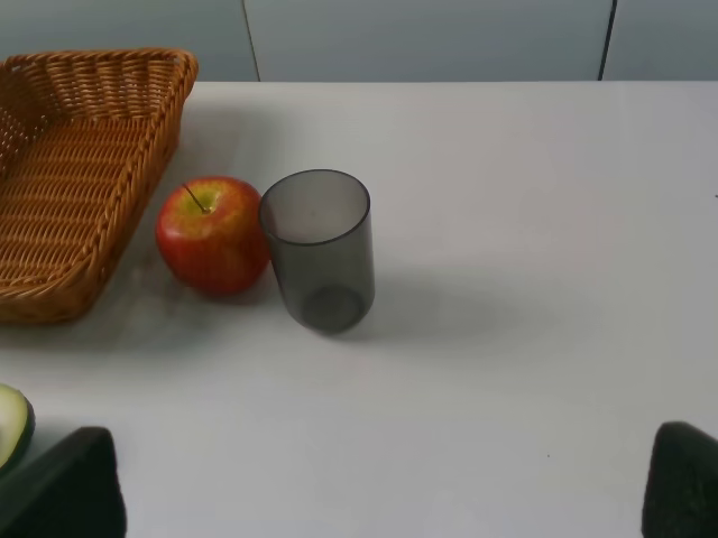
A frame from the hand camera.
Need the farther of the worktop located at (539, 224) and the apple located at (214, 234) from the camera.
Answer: worktop
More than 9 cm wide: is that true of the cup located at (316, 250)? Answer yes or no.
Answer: no
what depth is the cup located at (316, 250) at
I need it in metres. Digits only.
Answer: 0.39
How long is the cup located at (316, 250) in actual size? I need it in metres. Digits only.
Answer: 0.11
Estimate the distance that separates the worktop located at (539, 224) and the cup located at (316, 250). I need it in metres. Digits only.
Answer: 0.21
